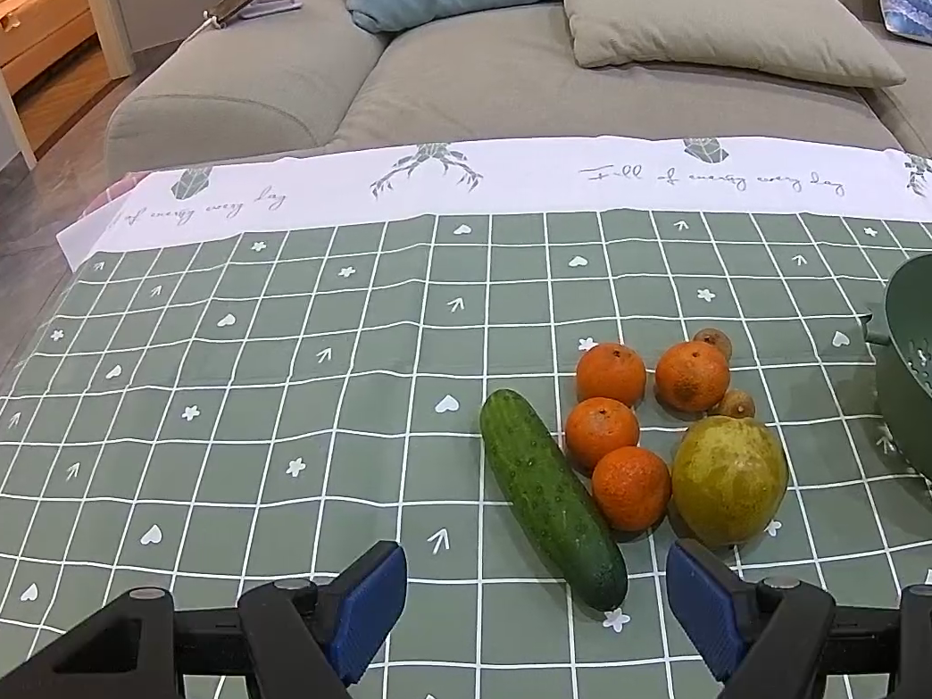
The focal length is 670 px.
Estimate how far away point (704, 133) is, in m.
0.696
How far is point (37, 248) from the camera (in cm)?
138.1
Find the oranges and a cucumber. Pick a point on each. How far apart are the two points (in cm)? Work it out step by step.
Oranges: at (603, 429), depth ≈ 37.5 cm
Cucumber: at (552, 496), depth ≈ 34.7 cm
Gap in the image plane ≈ 4.5 cm
Depth gap = 37.5 − 34.7 = 2.8 cm
Total distance = √(gap in the image plane² + depth gap²) = √(4.5² + 2.8²) = 5.3 cm
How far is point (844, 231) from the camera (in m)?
0.561
